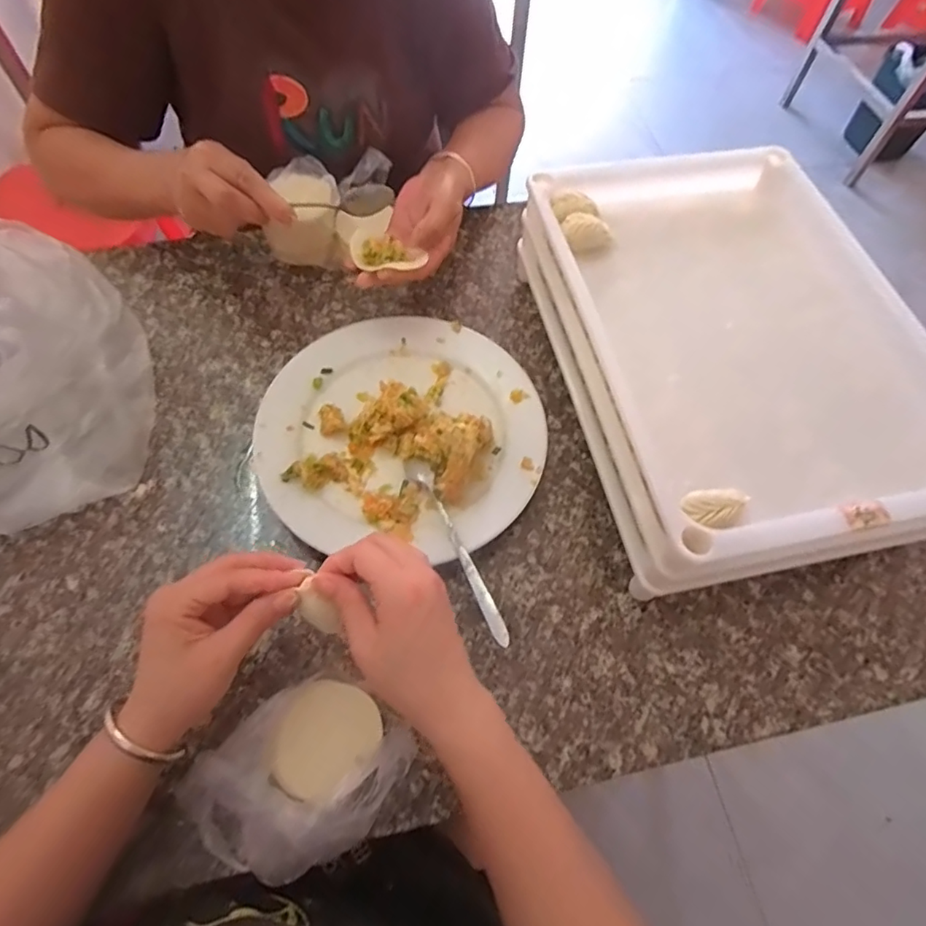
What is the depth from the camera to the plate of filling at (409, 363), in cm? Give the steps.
Edge pixels: (253, 441), (548, 441)
Real span across the line of sight ≈ 26.0 cm
Span in pixels = 548 - 253 = 295 px
Focal length ≈ 570 px
Distance = focal length × real span / span in pixels = 570 × 26.0 / 295 = 50.2 cm
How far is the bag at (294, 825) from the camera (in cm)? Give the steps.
Edge pixels: (226, 865), (400, 723)
Real span across the line of sight ≈ 14.6 cm
Span in pixels = √((400 - 226)² + (865 - 723)²) = 225 px
Distance = focal length × real span / span in pixels = 570 × 14.6 / 225 = 37.0 cm
